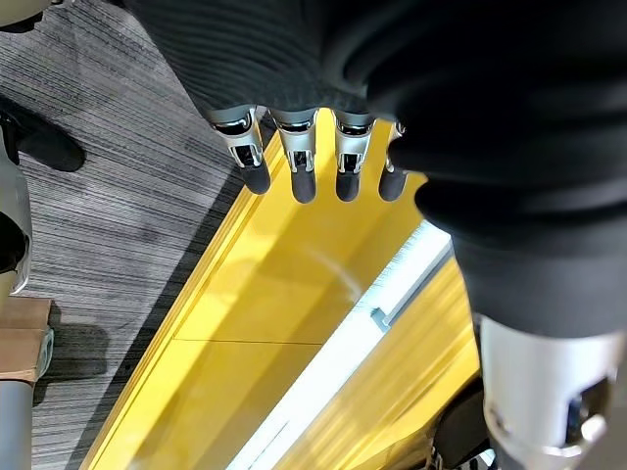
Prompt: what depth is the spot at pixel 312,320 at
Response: 79.8 centimeters.

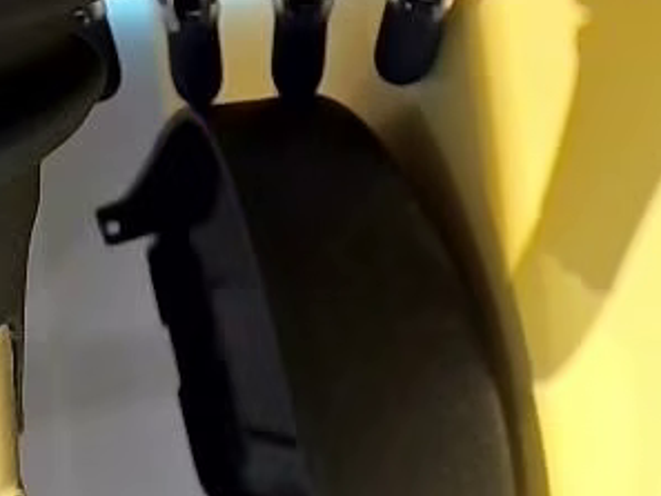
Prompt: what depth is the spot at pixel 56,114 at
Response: 5.9 centimeters.

